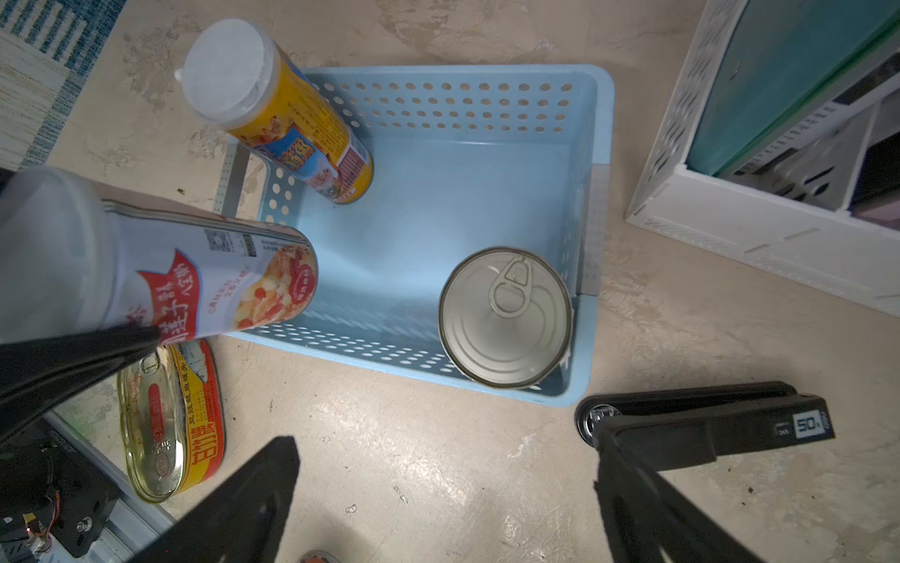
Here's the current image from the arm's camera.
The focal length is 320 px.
**Please report the distance between the lens and the pink can at 203,282. Measure in mm.**
150 millimetres.

**In its own camera frame, must the tool tip rise or drop to point straight at the pink can at 203,282?**
Up.

**I'm aiming for the pink can at 203,282: left or right from here?**
Left.

